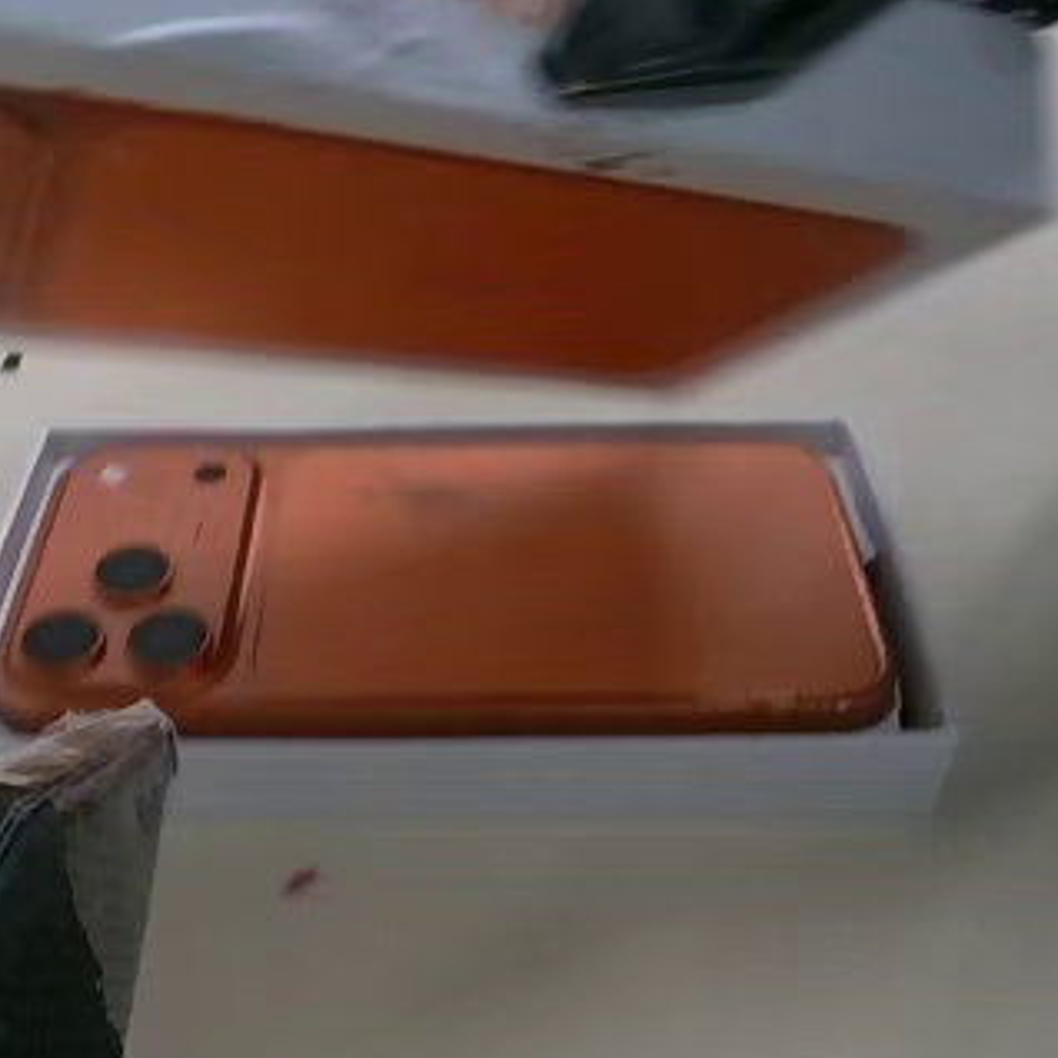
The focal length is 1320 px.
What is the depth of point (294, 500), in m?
0.27
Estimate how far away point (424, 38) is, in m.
0.15
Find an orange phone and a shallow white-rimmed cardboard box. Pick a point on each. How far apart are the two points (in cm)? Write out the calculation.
Orange phone: pixel (284, 587), depth ≈ 24.9 cm
Shallow white-rimmed cardboard box: pixel (883, 773), depth ≈ 22.8 cm
Difference across the image ≈ 11.2 cm
Depth difference = 24.9 - 22.8 = 2.1 cm
Distance = √(difference across the image² + depth difference²) = √(11.2² + 2.1²) = 11.4 cm
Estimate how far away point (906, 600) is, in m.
0.26
